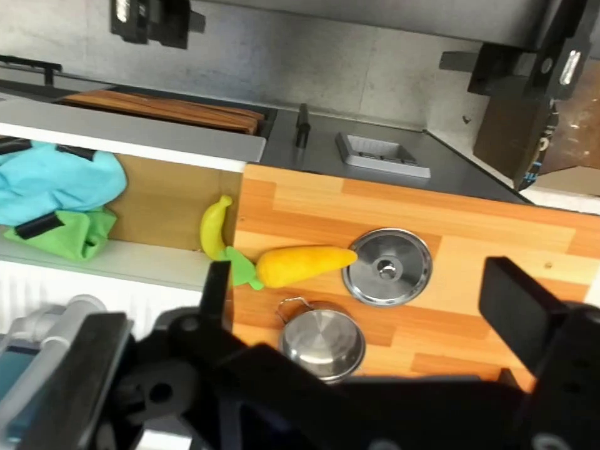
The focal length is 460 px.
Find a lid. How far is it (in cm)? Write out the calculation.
Location: (387, 267)
Edges: (374, 305), (403, 230)
Span in the image = sqrt((403 - 374)^2 + (305 - 230)^2) = 80 px
Physical span ≈ 9.4 cm
Depth = focal length * physical span / span in the image = 460 * 9.4 / 80 = 54.0 cm
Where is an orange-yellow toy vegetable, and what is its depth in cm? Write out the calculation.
Location: (300, 264)
Edges: (256, 273), (352, 251)
Span in the image = sqrt((352 - 256)^2 + (273 - 251)^2) = 98 px
Physical span ≈ 10.6 cm
Depth = focal length * physical span / span in the image = 460 * 10.6 / 98 = 49.8 cm
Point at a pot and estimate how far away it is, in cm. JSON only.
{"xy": [322, 340], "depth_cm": 53.5}
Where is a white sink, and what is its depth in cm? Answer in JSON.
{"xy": [99, 143], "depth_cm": 53.6}
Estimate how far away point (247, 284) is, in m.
0.530
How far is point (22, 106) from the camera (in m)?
0.657
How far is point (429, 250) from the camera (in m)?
0.504
